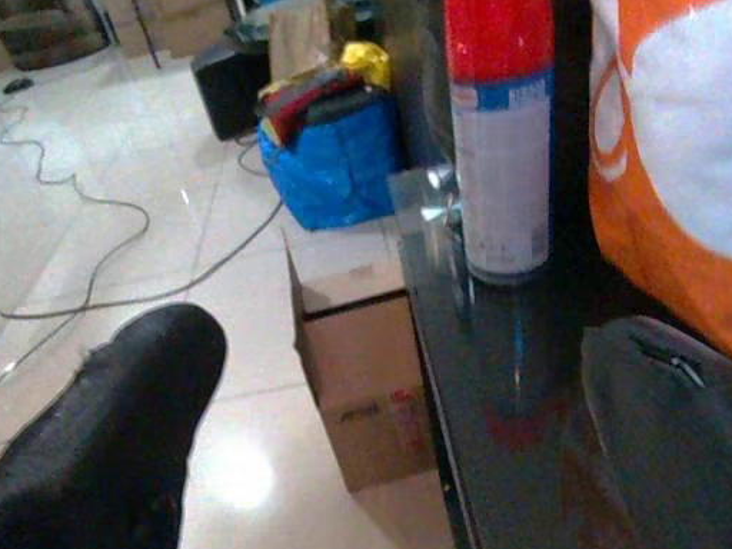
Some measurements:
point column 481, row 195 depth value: 371mm
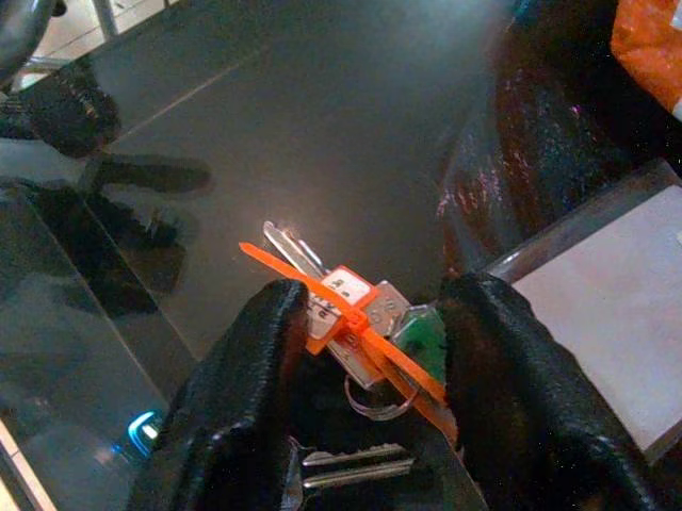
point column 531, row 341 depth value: 71mm
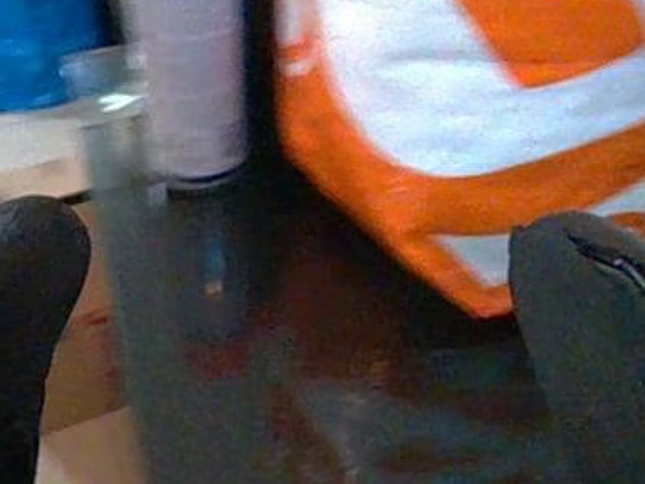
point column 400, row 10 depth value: 251mm
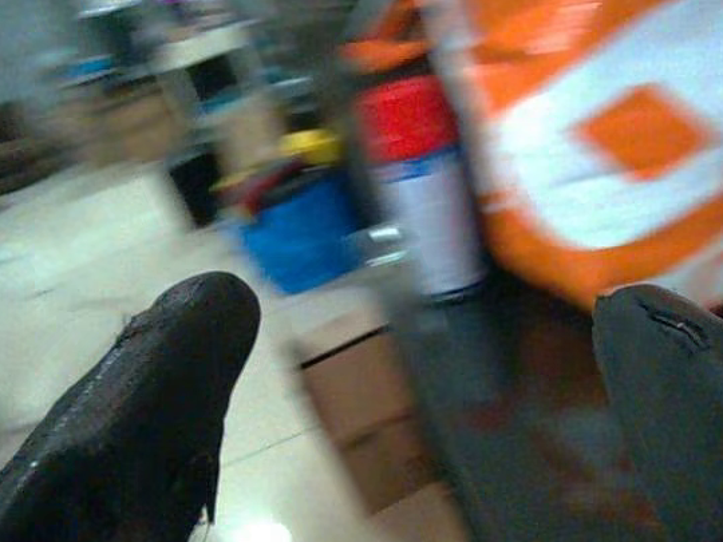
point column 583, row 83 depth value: 316mm
